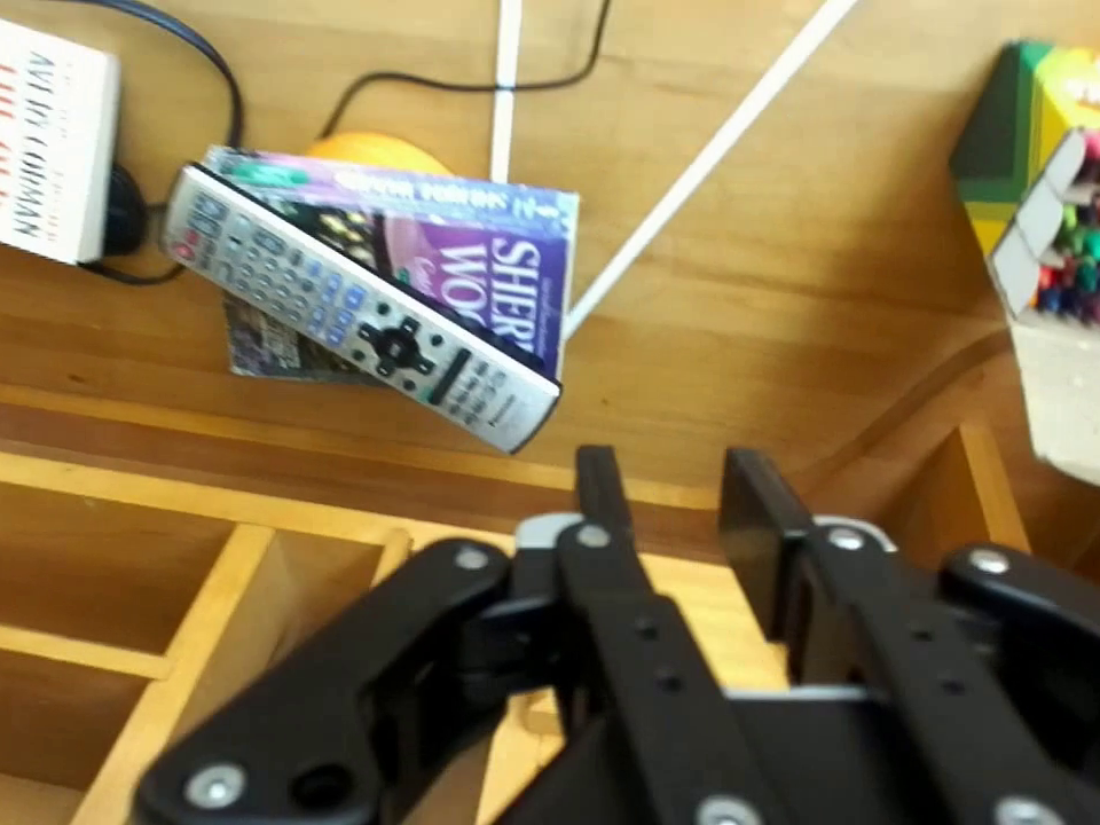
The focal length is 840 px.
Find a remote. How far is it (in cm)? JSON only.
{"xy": [432, 353], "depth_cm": 38.9}
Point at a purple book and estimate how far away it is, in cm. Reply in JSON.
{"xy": [468, 238], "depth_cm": 37.0}
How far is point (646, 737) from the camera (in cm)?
7.8
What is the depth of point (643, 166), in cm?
41.6
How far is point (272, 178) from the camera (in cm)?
37.3
